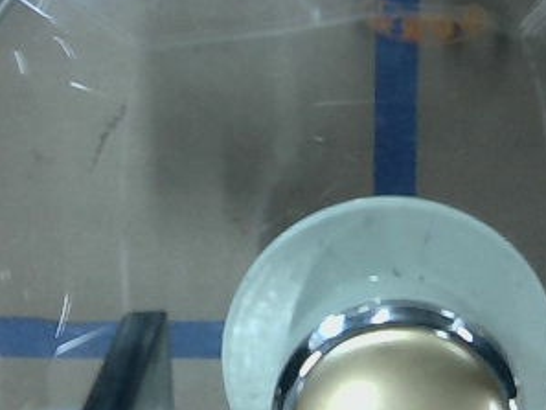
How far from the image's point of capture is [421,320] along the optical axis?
145mm

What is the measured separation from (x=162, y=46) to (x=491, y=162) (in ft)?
0.27

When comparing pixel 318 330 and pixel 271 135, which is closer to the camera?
pixel 318 330

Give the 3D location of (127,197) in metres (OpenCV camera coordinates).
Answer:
(-0.035, -0.002, 0.211)

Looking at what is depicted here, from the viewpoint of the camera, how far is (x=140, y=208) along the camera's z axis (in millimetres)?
211

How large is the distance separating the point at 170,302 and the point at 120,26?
0.07 m

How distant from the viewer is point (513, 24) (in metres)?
0.19

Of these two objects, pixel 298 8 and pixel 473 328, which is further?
pixel 298 8

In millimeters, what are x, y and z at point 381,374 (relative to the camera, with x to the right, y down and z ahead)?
(18, 28, 145)

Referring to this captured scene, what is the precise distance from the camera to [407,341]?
14.3 cm

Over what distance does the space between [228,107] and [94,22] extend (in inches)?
1.45

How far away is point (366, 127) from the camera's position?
0.20m

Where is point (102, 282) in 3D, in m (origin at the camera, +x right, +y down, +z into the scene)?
(-0.042, 0.019, 0.217)

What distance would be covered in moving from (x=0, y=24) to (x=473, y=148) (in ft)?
0.38

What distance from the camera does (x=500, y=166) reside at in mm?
203

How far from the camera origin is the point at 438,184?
0.672 ft

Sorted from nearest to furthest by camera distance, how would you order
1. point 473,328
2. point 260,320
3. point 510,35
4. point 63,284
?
point 473,328
point 260,320
point 510,35
point 63,284

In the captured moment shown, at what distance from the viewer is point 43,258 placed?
0.22 meters

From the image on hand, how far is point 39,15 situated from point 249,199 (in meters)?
0.07

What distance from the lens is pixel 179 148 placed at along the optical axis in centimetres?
20.7

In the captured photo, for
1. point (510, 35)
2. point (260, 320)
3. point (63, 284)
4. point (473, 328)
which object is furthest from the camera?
point (63, 284)

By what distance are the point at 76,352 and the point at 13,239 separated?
0.107 feet

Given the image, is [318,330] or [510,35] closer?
[318,330]
